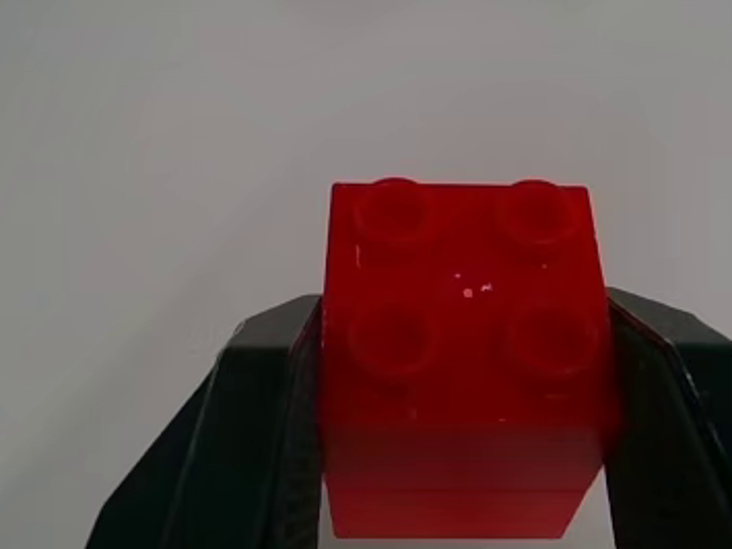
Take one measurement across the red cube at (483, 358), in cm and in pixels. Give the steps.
True span ≈ 3.0 cm
Edges: (322, 358), (613, 358)
Span in the image = 613 - 322 = 291 px
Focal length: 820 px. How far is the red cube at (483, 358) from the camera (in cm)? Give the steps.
Depth = focal length · true span / span in the image = 820 · 3.0 / 291 = 8.5 cm
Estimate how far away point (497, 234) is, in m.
0.09
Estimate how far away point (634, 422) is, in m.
0.08
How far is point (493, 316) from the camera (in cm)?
8.7
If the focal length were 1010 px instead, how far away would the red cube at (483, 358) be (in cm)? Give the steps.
Depth = focal length · true span / span in the image = 1010 · 3.0 / 291 = 10.4 cm
